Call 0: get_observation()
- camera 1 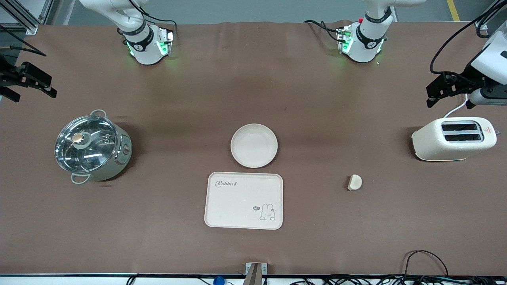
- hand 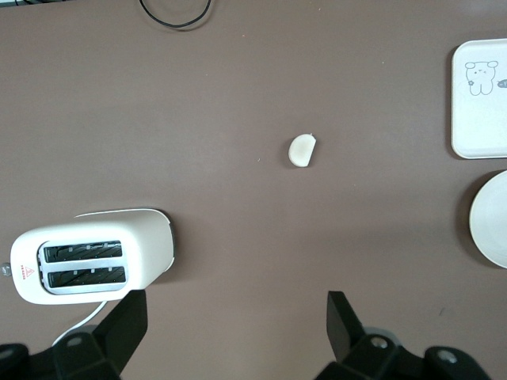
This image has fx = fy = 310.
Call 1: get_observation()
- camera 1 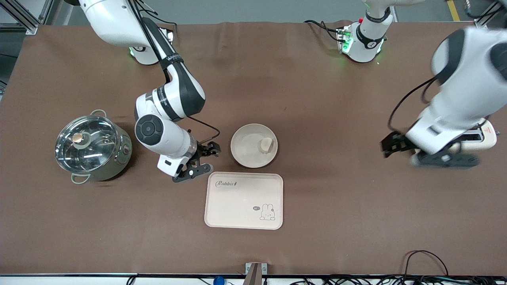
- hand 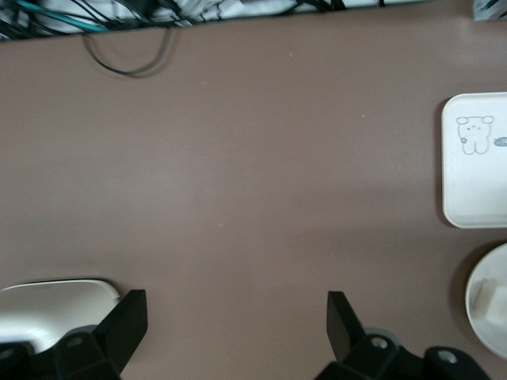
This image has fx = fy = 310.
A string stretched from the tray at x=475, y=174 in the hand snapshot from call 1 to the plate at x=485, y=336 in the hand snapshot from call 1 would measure 27 cm.
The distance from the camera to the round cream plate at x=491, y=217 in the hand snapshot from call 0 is 59 cm.
